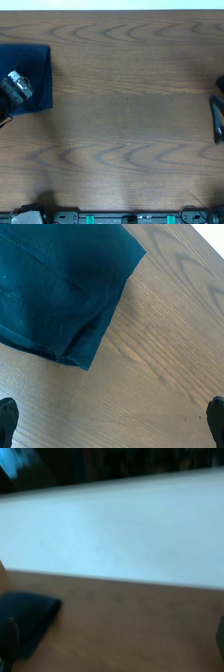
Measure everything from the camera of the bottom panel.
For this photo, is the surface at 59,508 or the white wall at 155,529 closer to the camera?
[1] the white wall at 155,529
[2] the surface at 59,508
1
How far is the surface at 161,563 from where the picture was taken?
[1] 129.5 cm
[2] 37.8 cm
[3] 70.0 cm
3
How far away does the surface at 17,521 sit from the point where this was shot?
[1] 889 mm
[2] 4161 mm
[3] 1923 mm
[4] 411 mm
1
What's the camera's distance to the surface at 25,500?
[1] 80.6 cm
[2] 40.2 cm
1
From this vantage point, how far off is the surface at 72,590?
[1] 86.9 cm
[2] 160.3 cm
1
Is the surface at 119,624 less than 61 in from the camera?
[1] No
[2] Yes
2
